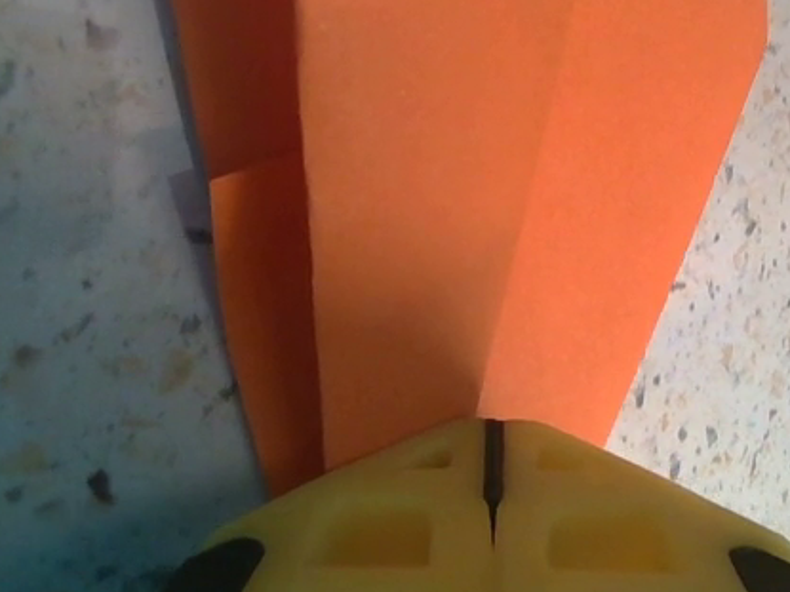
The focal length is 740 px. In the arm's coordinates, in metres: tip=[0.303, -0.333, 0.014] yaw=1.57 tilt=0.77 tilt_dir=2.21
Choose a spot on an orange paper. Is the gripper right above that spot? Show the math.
Orange paper: at (520, 23)
Where the gripper would land: (475, 450)
Offset right in the image: about 0.004 m
Offset up in the image: about 0.055 m
Image right, in the arm's axes = (cos(yaw), sin(yaw)) = (cos(1.57), sin(1.57)) = (0.001, 1.000)
Image up, in the arm's axes = (-sin(yaw), cos(yaw)) = (-1.000, 0.001)
Move = offset right * image right + offset up * image up = 0.004 * (0.001, 1.000) + 0.055 * (-1.000, 0.001) = (-0.055, 0.004) m
New position = tip + move = (0.303, -0.333) + (-0.055, 0.004) = (0.248, -0.329) m
Length of the move = sqrt((-0.055)^2 + 0.004^2) = 0.055 m
Lined up (within 0.02 m)? 0.055 >= 0.02, so no
